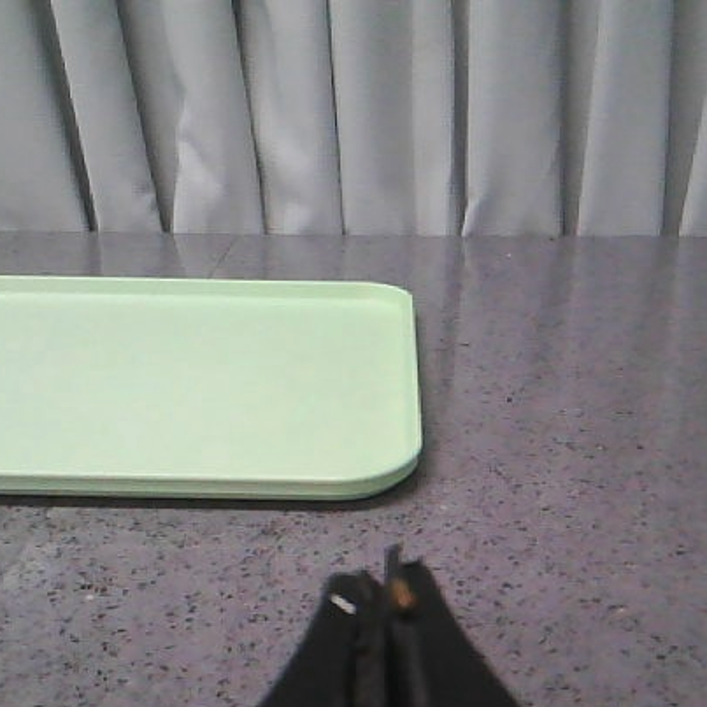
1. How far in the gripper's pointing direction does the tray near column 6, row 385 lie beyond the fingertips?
Approximately 30.1 cm.
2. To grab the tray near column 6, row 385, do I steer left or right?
Left.
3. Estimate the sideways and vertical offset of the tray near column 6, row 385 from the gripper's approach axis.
Left by 18.1 cm, down by 7.1 cm.
